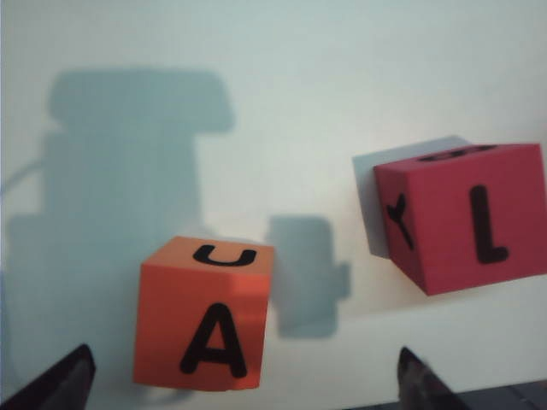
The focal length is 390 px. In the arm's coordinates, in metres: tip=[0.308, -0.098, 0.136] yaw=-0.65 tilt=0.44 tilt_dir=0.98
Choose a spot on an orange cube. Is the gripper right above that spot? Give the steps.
Orange cube: at (203, 294)
Going straight down, the gripper lands at: (260, 292)
Gap right in the image ≈ -0.022 m
Gap up in the image ≈ -0.002 m
Image right, in the arm's axes = (cos(yaw), sin(yaw)) = (cos(-0.65), sin(-0.65)) = (0.796, -0.605)
Image up, in the arm's axes = (-sin(yaw), cos(yaw)) = (0.605, 0.796)
Move = gap right × image right + gap up × image up = -0.022 × (0.796, -0.605) + (-0.002) × (0.605, 0.796) = (-0.019, 0.012) m
New position = tip + move = (0.308, -0.098) + (-0.019, 0.012) = (0.289, -0.086) m
Distance to move = √((-0.019)² + 0.012²) = 0.022 m
Lined up (within 0.02 m)? 0.022 ≥ 0.02, so no
